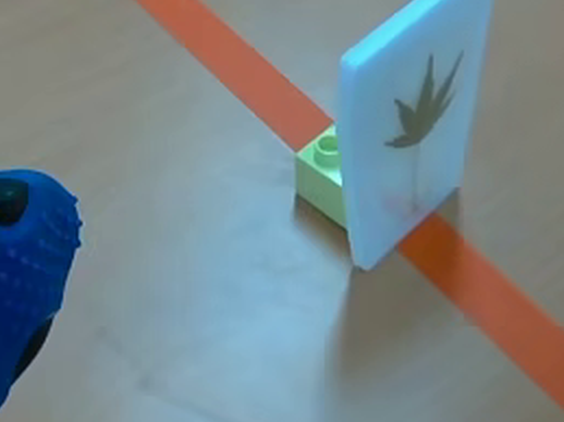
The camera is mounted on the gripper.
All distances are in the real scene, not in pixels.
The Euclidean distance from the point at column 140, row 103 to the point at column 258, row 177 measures 52 millimetres.
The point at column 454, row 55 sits 221 millimetres from the camera.
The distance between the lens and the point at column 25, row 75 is 308 millimetres.
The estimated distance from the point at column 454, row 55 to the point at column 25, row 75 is 162 millimetres.
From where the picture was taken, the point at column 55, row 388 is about 241 millimetres away.
